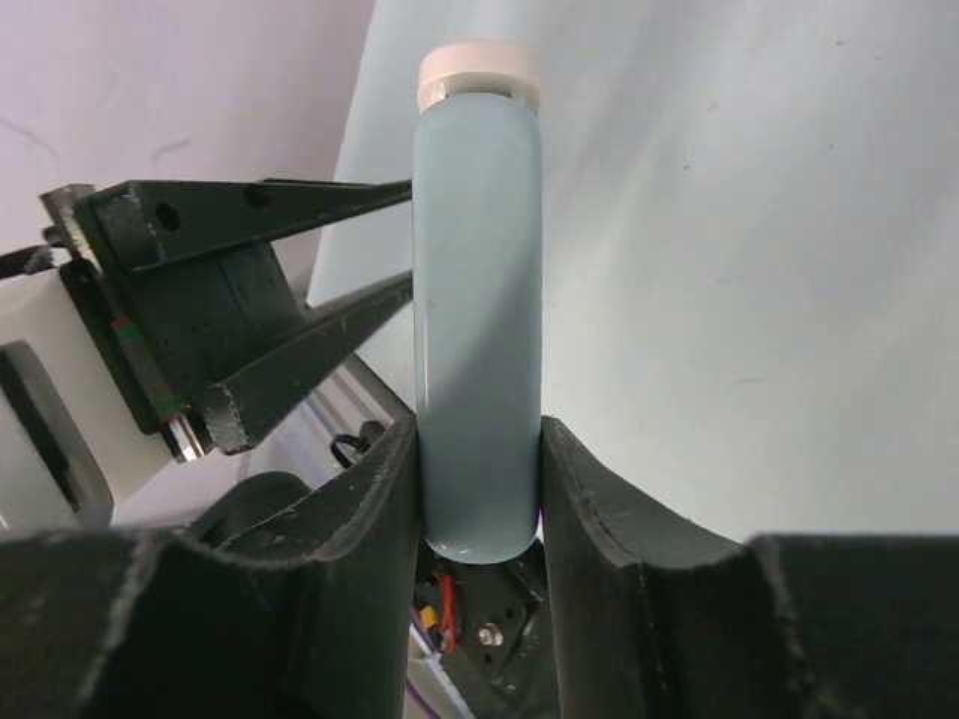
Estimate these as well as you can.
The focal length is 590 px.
Quick one: is the cover under 60 mm wide? (yes/no)
yes
Estimate the actual length of the cover.
about 115 mm
Give the depth of the cover relative to the camera.
about 125 mm
